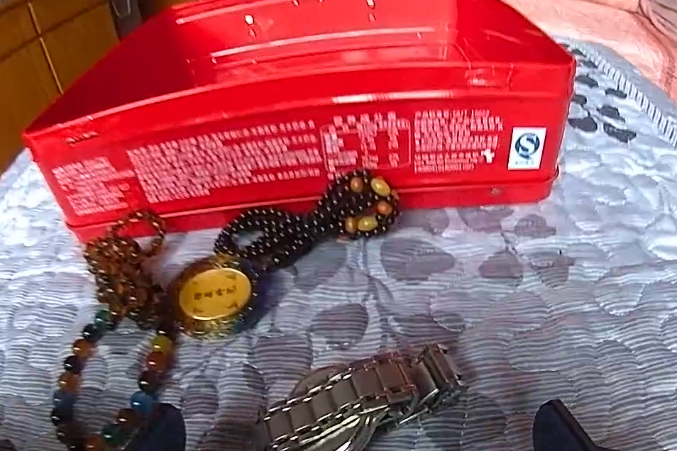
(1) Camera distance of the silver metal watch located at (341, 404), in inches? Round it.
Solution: 5 in.
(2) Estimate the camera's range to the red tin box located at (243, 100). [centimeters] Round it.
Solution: 15 cm.
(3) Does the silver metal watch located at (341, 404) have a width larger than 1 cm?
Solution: Yep.
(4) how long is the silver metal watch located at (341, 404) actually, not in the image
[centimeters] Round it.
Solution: 6 cm.
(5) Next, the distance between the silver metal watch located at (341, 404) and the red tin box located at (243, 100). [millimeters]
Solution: 110 mm.
